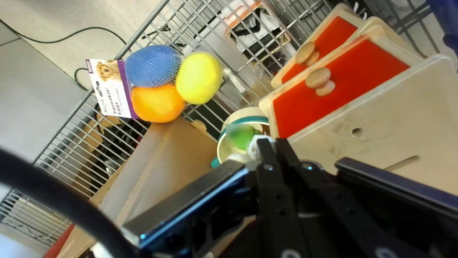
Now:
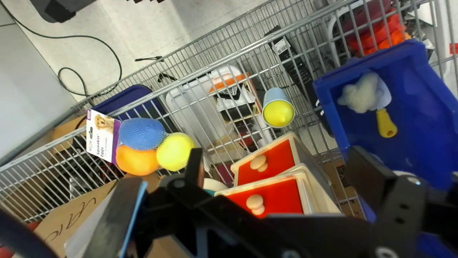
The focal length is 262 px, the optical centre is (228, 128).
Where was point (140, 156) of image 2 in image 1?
[158, 94]
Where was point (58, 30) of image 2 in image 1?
[60, 31]
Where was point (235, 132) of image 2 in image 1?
[265, 73]
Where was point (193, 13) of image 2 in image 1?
out of view
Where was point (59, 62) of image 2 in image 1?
[72, 65]
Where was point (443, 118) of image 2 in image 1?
out of view
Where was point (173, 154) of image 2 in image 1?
[195, 78]
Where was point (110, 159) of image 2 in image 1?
[129, 114]
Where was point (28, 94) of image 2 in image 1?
[51, 102]
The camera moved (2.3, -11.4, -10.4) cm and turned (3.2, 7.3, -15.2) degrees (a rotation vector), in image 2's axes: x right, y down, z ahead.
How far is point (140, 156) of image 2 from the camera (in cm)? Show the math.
Same point in image 1: (158, 94)
Lens distortion: small
Without the rotation = (158, 94) rotated by (-3.2, -7.3, 15.2) degrees = (132, 85)
Parallax in y = 85 - 156 = -71 px
Pixels from centre = 85 - 128 = -43 px
Depth = (focal length * move down - pixels from centre * move ahead) / parallax = (262 * (-11.4) - (-43) * (-10.4)) / (-71) = (-2986.8 - 447.2) / (-71) = -3434 / (-71) = 48.4 cm
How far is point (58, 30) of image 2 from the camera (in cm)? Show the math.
Same point in image 1: (60, 31)
Lens distortion: small
Without the rotation = (60, 31) rotated by (-3.2, -7.3, 15.2) degrees = (47, -8)
Parallax in y = -8 - 30 = -38 px
Pixels from centre = -8 - 128 = -136 px
Depth = (focal length * move down - pixels from centre * move ahead) / parallax = (262 * (-11.4) - (-136) * (-10.4)) / (-38) = (-2986.8 - 1414.4) / (-38) = -4401.2 / (-38) = 115.8 cm
